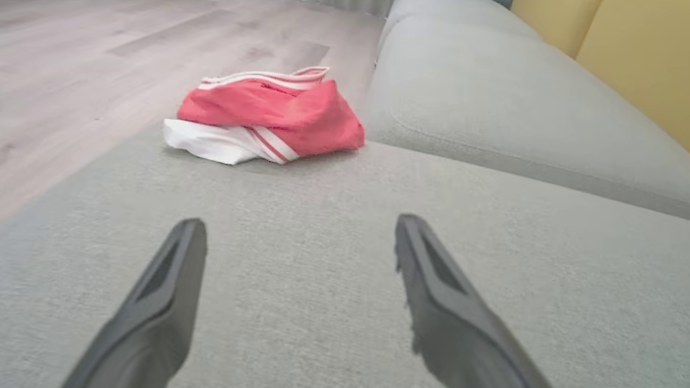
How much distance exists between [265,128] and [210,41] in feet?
6.120

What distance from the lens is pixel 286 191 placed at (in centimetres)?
38.6

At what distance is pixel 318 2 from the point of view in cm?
367.9

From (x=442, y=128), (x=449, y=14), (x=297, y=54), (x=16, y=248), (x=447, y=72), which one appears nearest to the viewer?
(x=16, y=248)

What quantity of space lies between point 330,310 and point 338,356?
0.031 metres

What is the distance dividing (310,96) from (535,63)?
0.861 metres

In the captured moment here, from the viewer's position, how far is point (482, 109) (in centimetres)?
76.2

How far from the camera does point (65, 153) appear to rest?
40.94 inches

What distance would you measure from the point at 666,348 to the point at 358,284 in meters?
0.195

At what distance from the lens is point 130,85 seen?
1.458m

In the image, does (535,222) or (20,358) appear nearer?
(20,358)

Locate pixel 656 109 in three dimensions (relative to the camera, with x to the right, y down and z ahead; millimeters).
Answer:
(670, -183, 1084)

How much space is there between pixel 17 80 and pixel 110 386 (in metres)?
1.611

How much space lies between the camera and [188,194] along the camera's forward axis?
0.358 metres

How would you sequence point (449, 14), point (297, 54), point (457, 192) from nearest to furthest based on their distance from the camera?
1. point (457, 192)
2. point (449, 14)
3. point (297, 54)

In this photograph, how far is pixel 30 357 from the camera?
219mm

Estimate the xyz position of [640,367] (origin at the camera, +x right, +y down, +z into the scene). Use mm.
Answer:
(172, 102, 293)

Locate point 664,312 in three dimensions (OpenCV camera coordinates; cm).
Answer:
(21.6, 8.1, 34.1)

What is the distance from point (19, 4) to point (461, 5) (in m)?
1.926

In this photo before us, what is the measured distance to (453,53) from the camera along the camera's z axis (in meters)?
1.052

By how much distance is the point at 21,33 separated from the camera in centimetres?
165.7

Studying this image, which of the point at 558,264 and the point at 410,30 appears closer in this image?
the point at 558,264

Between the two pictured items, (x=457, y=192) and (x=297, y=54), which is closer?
(x=457, y=192)
